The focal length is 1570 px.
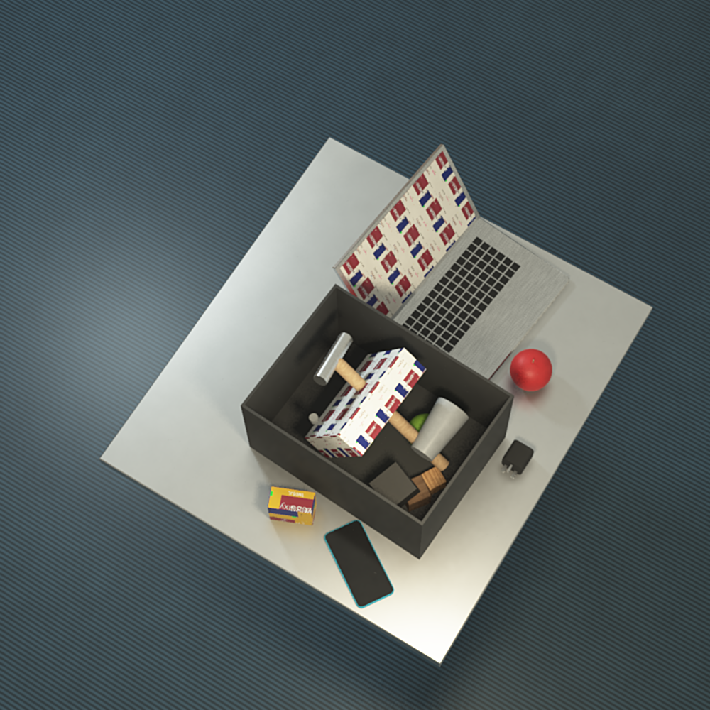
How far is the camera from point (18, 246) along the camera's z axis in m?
4.098

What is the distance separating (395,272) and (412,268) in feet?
0.157

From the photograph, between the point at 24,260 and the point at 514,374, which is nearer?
the point at 514,374

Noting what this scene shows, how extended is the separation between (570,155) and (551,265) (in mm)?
1057

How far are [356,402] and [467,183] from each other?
1417mm

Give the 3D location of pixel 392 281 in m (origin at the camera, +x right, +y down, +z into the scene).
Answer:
(0.076, -0.146, 3.123)

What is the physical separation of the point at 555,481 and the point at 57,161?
1572mm

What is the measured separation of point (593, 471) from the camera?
150.89 inches

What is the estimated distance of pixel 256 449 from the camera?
3.054m

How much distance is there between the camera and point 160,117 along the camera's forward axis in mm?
4248

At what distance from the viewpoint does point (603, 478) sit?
12.550 ft

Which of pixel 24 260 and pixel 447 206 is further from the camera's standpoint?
pixel 24 260

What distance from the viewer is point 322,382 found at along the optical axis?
2.866m

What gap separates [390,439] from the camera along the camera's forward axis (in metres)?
3.067

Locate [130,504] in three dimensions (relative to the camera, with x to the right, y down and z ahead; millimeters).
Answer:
(-546, 363, 3816)

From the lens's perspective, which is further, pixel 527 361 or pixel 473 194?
pixel 473 194

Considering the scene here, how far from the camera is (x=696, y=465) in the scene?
12.581 ft
